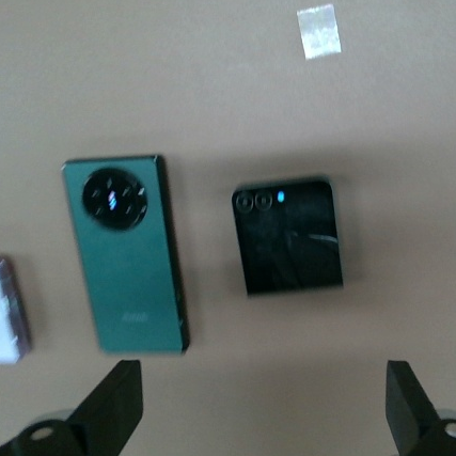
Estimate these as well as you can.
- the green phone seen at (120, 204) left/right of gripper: left
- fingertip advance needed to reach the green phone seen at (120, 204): 134 millimeters
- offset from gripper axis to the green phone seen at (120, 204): left by 111 millimeters, then up by 57 millimeters
